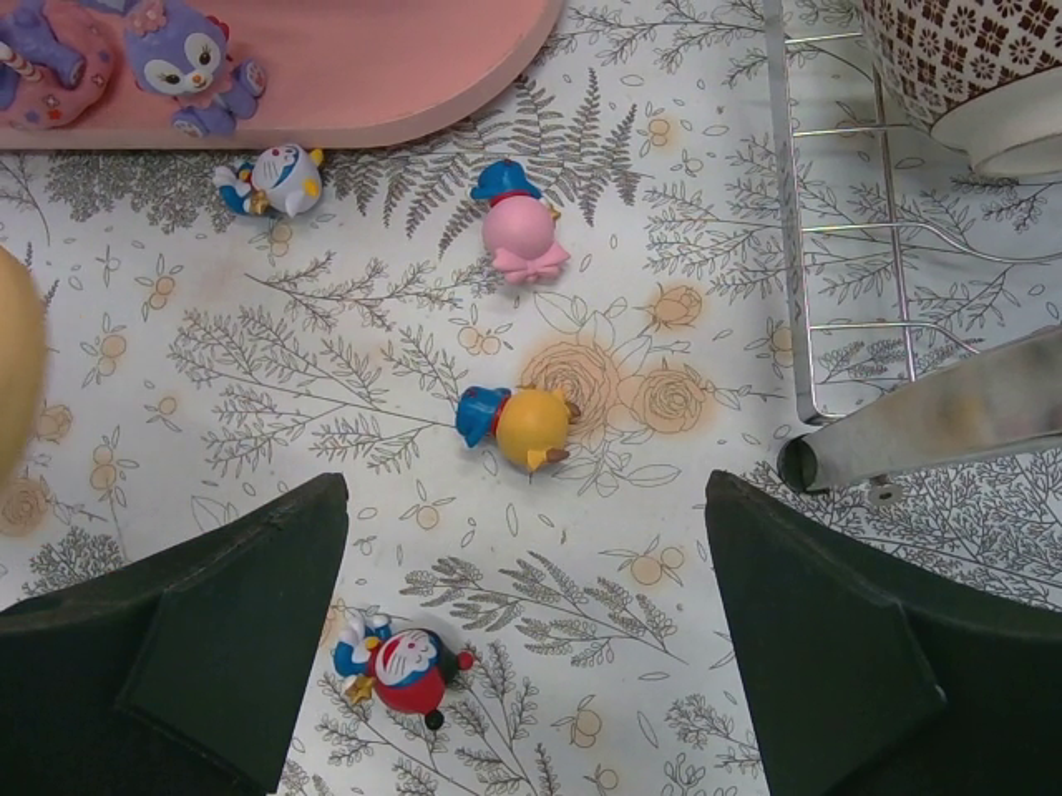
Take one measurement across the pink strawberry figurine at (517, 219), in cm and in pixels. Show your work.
Physical size ≈ 5.2 cm
Endpoints: (500, 161), (535, 280)
Apparent size = sqrt((535 - 500)^2 + (280 - 161)^2) = 124 px
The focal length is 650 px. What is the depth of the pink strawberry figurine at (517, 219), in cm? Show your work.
Depth = focal length * physical size / apparent size = 650 * 5.2 / 124 = 27.3 cm
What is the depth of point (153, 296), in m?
0.30
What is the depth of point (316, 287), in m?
0.29
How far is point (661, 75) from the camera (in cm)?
29.0
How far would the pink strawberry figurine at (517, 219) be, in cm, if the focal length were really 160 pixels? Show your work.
Depth = focal length * physical size / apparent size = 160 * 5.2 / 124 = 6.7 cm
